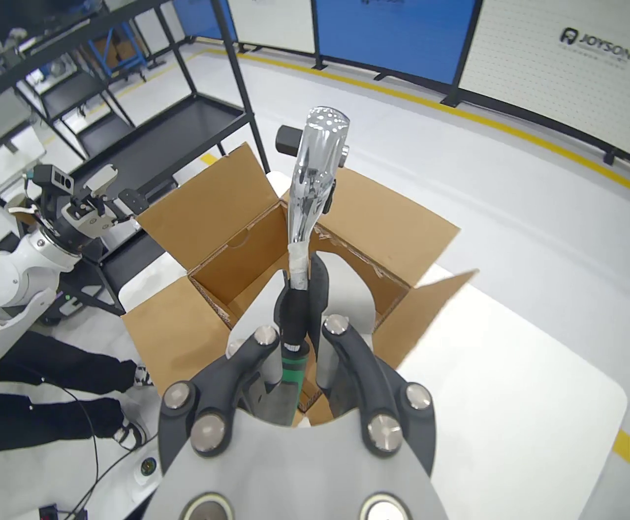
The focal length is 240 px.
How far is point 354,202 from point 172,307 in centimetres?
34.7

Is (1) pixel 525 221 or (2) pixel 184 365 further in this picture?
(1) pixel 525 221

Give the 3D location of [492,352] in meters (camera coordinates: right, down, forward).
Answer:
(0.344, 0.171, 0.426)

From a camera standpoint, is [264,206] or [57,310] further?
[57,310]

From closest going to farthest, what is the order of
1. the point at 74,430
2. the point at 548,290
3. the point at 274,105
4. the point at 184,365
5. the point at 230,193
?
the point at 184,365, the point at 230,193, the point at 74,430, the point at 548,290, the point at 274,105

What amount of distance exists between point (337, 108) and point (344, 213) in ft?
6.78

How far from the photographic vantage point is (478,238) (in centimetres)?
125.3

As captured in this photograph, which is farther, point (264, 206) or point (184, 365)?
point (264, 206)

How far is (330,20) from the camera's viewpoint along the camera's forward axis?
2046 millimetres

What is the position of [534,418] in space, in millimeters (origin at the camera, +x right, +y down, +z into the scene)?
(384, 266, 369)

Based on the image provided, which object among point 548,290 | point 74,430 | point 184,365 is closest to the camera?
point 184,365

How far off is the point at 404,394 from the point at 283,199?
43.2 centimetres

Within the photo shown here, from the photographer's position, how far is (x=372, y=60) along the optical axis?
6.850 feet

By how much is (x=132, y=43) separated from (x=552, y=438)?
4446mm

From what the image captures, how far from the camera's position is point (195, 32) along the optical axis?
2.94 m

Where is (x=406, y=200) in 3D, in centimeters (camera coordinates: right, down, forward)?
(16.6, -9.9, 39.3)

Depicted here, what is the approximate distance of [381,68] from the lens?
2084 millimetres

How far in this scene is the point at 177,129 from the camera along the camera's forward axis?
2.518 ft

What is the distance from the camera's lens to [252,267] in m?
0.53

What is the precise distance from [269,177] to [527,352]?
2.510 feet

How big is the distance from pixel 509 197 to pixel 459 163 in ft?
1.26

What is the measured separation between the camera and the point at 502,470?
344 mm

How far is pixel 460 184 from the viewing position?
145.4 cm
